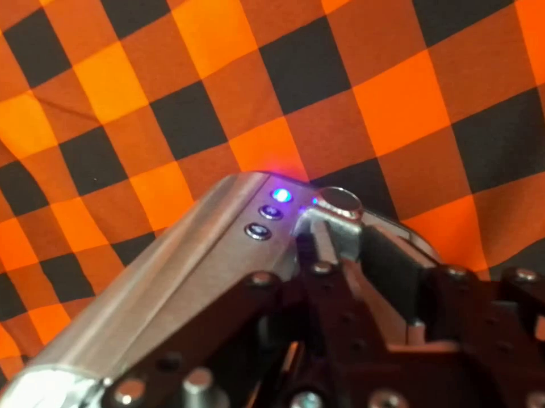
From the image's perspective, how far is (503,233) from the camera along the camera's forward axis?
0.776ft

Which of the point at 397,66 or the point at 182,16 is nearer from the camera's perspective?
the point at 397,66

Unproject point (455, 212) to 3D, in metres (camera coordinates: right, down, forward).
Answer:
(0.105, 0.005, 0.238)

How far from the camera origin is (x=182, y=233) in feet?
0.57

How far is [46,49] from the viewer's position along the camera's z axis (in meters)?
0.28

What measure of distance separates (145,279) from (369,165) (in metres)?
0.15

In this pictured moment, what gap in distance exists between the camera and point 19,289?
37.2 cm

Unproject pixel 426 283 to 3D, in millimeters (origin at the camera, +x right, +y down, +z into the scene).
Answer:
(45, 23, 120)

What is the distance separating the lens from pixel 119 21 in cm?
26.2

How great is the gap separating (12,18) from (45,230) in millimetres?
158

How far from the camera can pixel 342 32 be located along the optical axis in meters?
0.23

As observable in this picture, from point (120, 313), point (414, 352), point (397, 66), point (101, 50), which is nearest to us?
point (414, 352)

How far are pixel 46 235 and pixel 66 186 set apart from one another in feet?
0.17

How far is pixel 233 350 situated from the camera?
0.332 ft

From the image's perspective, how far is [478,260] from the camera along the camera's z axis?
0.25m

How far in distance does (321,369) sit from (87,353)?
0.07 meters

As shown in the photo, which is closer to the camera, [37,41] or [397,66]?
[397,66]

